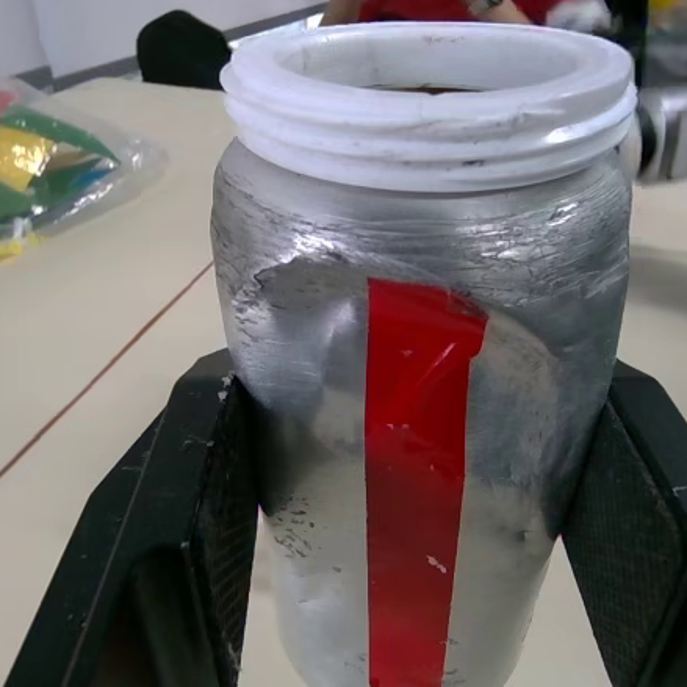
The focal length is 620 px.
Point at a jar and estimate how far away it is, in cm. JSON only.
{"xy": [420, 248], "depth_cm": 5.9}
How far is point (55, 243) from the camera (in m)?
0.414
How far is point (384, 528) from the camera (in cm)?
7.5
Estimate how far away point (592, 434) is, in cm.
7.4
